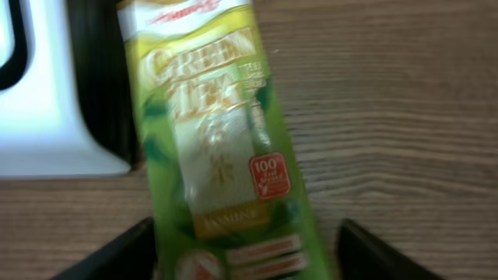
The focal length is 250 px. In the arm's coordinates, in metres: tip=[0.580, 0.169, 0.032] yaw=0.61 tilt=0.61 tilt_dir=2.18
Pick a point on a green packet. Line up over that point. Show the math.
Green packet: at (236, 229)
Going straight down, the gripper lands at: (246, 231)
Gap right in the picture: about -0.003 m
Gap up in the picture: about 0.002 m
Picture right, in the arm's axes = (cos(yaw), sin(yaw)) = (cos(0.61), sin(0.61)) = (0.820, 0.573)
Picture up, in the arm's axes = (-sin(yaw), cos(yaw)) = (-0.573, 0.820)
Move = gap right * picture right + gap up * picture up = -0.003 * (0.820, 0.573) + 0.002 * (-0.573, 0.820) = (-0.004, 0.000) m
Target = tip + move = (0.580, 0.169) + (-0.004, 0.000) = (0.576, 0.169) m
Length of the move = sqrt((-0.004)^2 + 0.000^2) = 0.004 m
Lined up already (within 0.02 m)? 0.004 < 0.02, so yes
